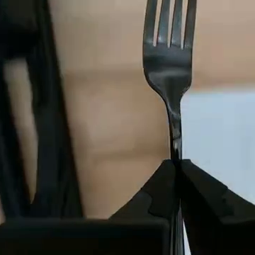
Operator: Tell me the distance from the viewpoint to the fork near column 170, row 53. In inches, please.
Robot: 4.1 inches
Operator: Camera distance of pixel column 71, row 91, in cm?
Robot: 22.4 centimeters
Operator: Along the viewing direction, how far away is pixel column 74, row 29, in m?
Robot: 0.210 meters
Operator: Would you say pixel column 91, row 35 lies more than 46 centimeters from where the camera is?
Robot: No
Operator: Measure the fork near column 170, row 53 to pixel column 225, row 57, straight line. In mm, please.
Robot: 106 millimeters
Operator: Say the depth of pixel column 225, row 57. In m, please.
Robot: 0.186 meters
